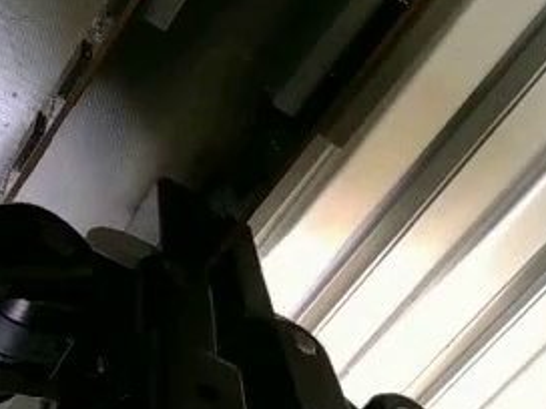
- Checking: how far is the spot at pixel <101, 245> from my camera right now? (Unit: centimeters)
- 11.9 centimeters.
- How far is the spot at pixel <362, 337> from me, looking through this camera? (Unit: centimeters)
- 19.2 centimeters.
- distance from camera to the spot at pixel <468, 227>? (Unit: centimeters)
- 18.3 centimeters.
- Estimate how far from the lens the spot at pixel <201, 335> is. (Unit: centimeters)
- 10.3 centimeters.
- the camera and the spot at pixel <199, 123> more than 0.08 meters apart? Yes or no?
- Yes.
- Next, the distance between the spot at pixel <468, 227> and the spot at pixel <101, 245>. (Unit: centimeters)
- 9.4 centimeters.
